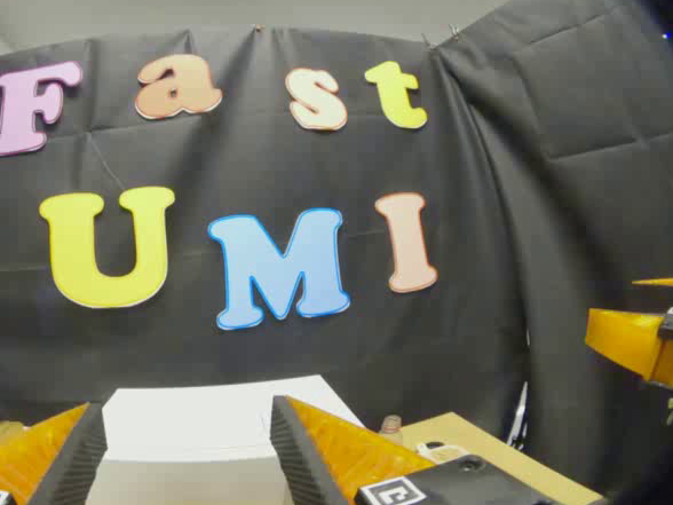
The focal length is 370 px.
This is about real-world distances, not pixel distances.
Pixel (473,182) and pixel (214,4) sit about 205.5 cm from each other.
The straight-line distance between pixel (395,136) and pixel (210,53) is 67.1 cm.
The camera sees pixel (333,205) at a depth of 101.9 cm.
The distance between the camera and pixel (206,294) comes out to 83.6 cm.
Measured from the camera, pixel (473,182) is 118.2 cm away.
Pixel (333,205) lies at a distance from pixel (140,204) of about 52.1 cm.
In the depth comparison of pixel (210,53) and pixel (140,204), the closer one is pixel (140,204).
